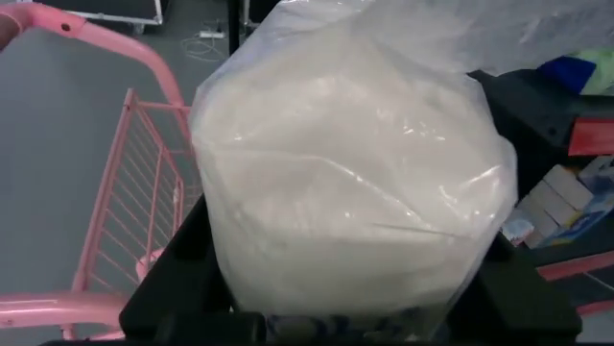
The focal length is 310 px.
Is the point at (x=581, y=106) in excess of 60 centimeters from the lens?
[1] Yes
[2] No

[2] No

i need the depth for the point at (x=198, y=61)
[1] 288 centimeters
[2] 147 centimeters
[3] 105 centimeters
[4] 206 centimeters

[4] 206 centimeters

What's the as-the-crow-flies distance from the point at (x=528, y=115) to the point at (x=17, y=225)?
[1] 69 centimeters
[2] 151 centimeters
[3] 31 centimeters
[4] 14 centimeters

[2] 151 centimeters

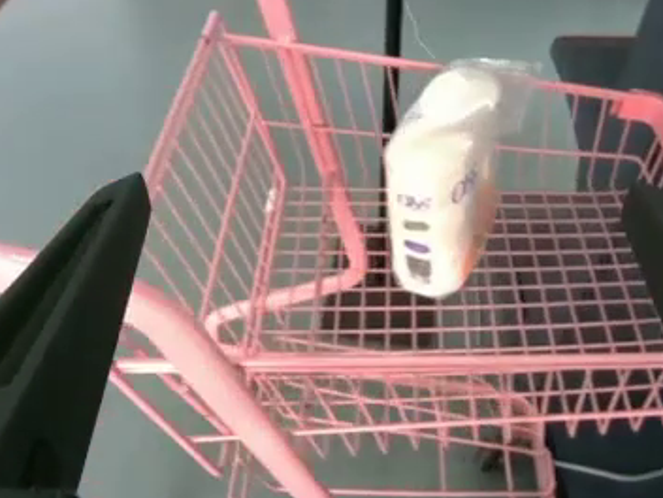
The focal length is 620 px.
Is the pack near (x=445, y=180) in excess of 23 centimeters from the lens?
[1] No
[2] Yes

[2] Yes

i need the depth for the point at (x=98, y=153)
[1] 160 centimeters
[2] 310 centimeters

[1] 160 centimeters

What's the as-the-crow-flies distance from the point at (x=55, y=136) to the pack near (x=445, y=180)?
[1] 70 centimeters
[2] 35 centimeters
[3] 283 centimeters
[4] 141 centimeters

[4] 141 centimeters

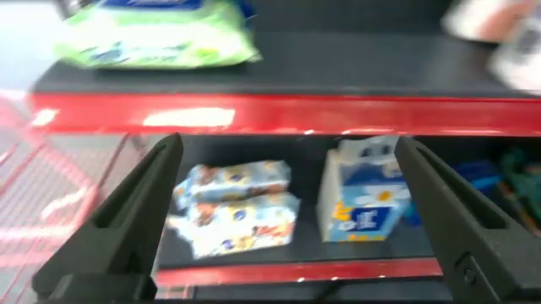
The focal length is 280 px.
Is the cartoon-print pack near (x=237, y=207) in excess of 40 centimeters from the lens?
[1] No
[2] Yes

[2] Yes

i need the depth for the wipes pack near (x=156, y=34)
[1] 7 centimeters
[2] 14 centimeters
[3] 26 centimeters

[3] 26 centimeters

What's the as-the-crow-flies distance from the wipes pack near (x=156, y=34) to the cartoon-print pack near (x=237, y=207)?
[1] 36 centimeters
[2] 66 centimeters
[3] 20 centimeters

[1] 36 centimeters

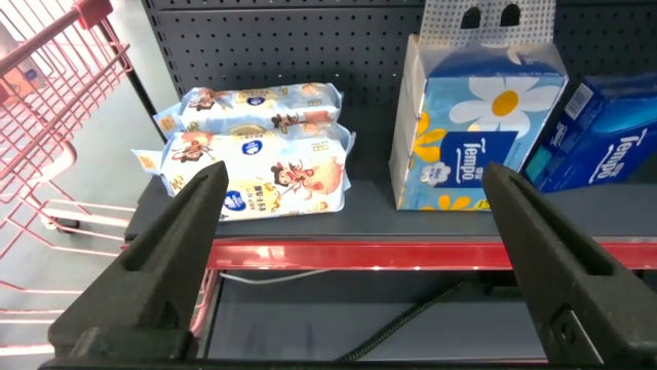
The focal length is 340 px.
Is the point at (x=143, y=217) in excess of 110 centimeters from the lens?
[1] Yes
[2] No

[2] No

i need the depth for the blue box near (x=611, y=123)
[1] 40 centimeters
[2] 67 centimeters
[3] 24 centimeters

[1] 40 centimeters

What's the as-the-crow-flies distance from the blue box near (x=611, y=123) to the point at (x=484, y=349)?
[1] 37 centimeters
[2] 78 centimeters
[3] 54 centimeters

[3] 54 centimeters

